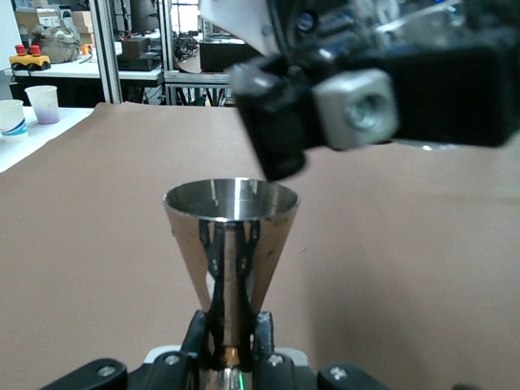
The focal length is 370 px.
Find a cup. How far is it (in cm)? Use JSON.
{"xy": [44, 96], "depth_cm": 95.5}
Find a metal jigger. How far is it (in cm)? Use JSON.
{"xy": [230, 223], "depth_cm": 11.0}
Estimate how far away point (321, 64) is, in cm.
14.7
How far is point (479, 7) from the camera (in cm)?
13.4
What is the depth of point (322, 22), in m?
0.16
